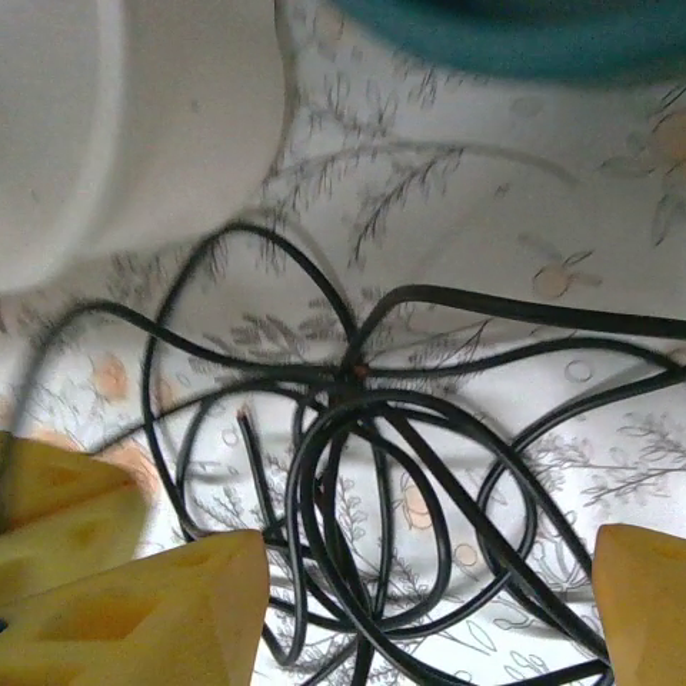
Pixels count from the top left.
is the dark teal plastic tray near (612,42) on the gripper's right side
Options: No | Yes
Yes
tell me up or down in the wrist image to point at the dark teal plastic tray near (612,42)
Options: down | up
up
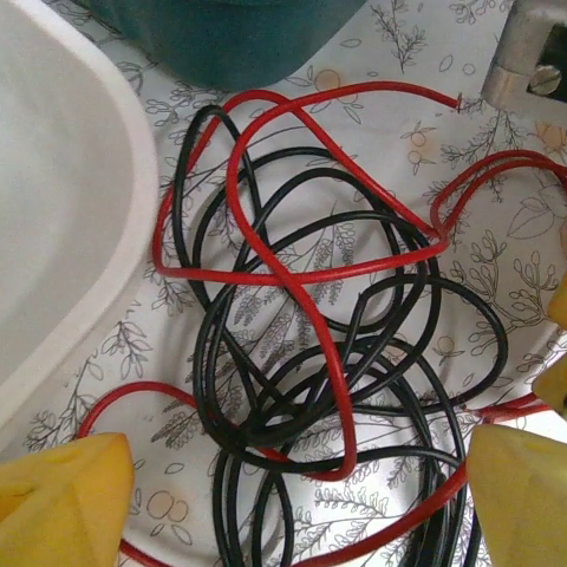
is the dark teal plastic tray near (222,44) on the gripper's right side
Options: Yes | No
No
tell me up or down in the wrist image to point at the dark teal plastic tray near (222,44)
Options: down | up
up
